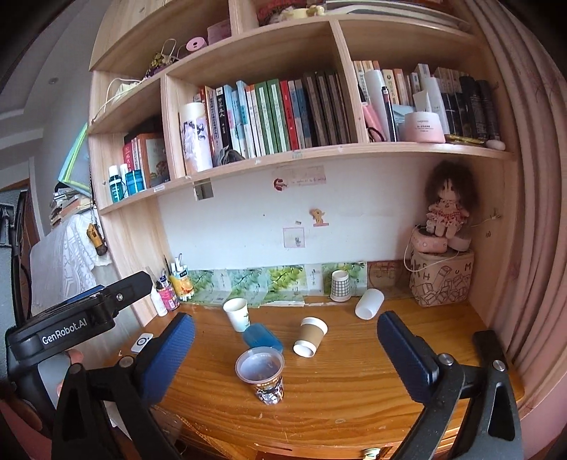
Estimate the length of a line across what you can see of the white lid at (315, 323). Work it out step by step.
Real size ≈ 6.7 cm
Edges: (303, 319), (328, 329)
Apparent size = √((328 − 303)² + (329 − 319)²) = 27 px
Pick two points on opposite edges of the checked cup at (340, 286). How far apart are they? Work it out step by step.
Real size ≈ 10.3 cm
Edges: (340, 270), (340, 302)
Apparent size = 302 − 270 = 32 px
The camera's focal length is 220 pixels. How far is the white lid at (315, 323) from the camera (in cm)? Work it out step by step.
Distance from the camera = focal length × real size ÷ apparent size = 220 × 6.7 ÷ 27 = 54.6 cm
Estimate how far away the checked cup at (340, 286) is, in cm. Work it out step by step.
Distance from the camera = focal length × real size ÷ apparent size = 220 × 10.3 ÷ 32 = 70.8 cm
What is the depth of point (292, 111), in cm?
44.6
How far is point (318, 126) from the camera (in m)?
0.44
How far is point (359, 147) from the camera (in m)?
0.32
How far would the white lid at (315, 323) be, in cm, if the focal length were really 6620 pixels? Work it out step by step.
Distance from the camera = focal length × real size ÷ apparent size = 6620 × 6.7 ÷ 27 = 1642.7 cm
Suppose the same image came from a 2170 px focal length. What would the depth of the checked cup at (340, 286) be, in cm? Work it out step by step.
Distance from the camera = focal length × real size ÷ apparent size = 2170 × 10.3 ÷ 32 = 698.5 cm
